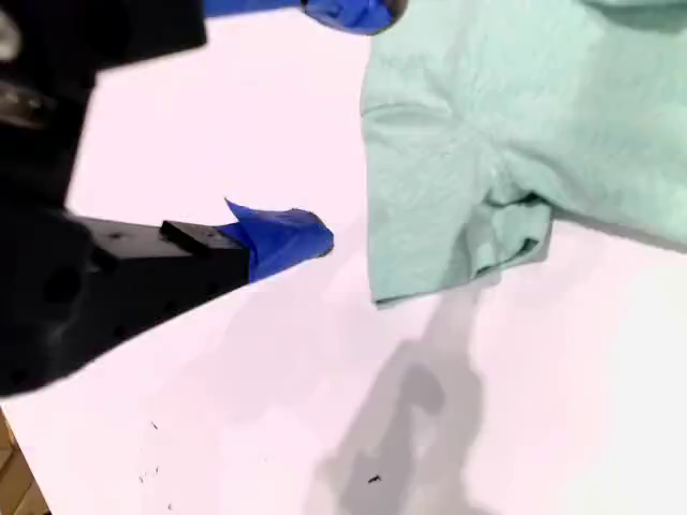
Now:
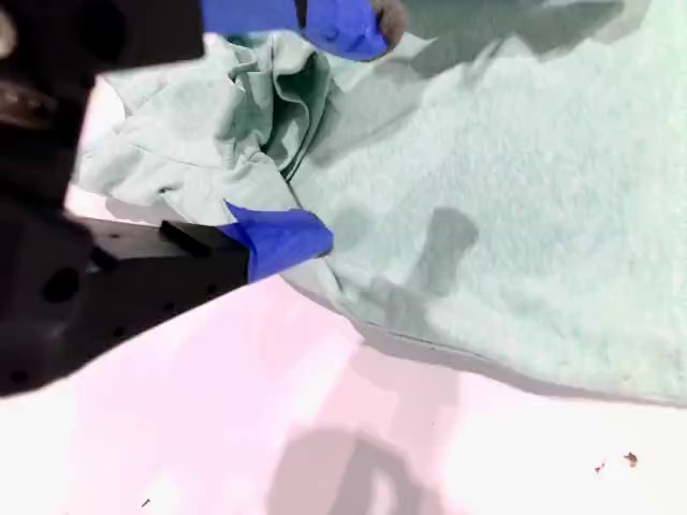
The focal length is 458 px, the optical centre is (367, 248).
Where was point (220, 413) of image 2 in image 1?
[488, 412]
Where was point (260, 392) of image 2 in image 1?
[559, 401]
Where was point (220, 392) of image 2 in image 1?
[486, 384]
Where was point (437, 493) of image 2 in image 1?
out of view
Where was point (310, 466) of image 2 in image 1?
out of view
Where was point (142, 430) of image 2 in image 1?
[368, 401]
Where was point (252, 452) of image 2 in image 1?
[549, 479]
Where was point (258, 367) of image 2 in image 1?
[553, 366]
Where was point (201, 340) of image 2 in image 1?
[450, 311]
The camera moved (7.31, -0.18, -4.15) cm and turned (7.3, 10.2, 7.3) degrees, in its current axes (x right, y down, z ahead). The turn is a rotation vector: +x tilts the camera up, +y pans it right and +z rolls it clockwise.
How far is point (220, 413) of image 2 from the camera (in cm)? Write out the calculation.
Match in image 1: (488, 412)
Lens distortion: too large to triangulate
Depth ≈ 17.4 cm
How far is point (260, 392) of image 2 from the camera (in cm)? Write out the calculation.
Match in image 1: (559, 401)
Lens distortion: too large to triangulate
Depth ≈ 16.7 cm
